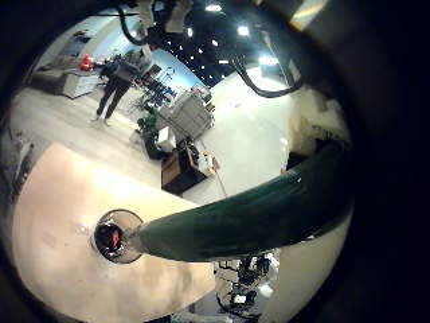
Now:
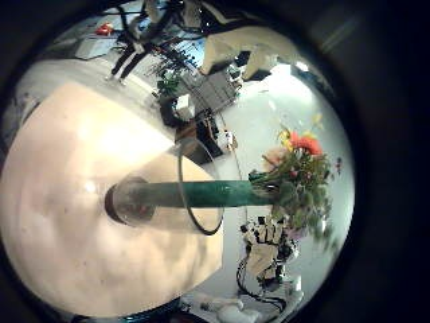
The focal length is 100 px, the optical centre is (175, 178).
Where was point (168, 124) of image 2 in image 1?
[153, 157]
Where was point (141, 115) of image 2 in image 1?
[127, 153]
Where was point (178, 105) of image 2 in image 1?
[159, 139]
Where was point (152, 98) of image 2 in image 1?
[136, 135]
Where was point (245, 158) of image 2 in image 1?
[226, 178]
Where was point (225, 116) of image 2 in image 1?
[204, 140]
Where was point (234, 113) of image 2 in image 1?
[212, 136]
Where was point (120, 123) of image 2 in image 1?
[97, 178]
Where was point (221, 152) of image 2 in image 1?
[204, 176]
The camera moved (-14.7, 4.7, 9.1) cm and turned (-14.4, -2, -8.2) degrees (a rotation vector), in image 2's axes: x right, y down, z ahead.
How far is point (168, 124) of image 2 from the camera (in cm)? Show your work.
In image 1: (153, 157)
Lens distortion: too large to triangulate
Depth by eye ≈ 173.8 cm
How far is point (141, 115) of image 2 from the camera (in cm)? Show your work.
In image 1: (127, 153)
Lens distortion: too large to triangulate
Depth by eye ≈ 137.2 cm
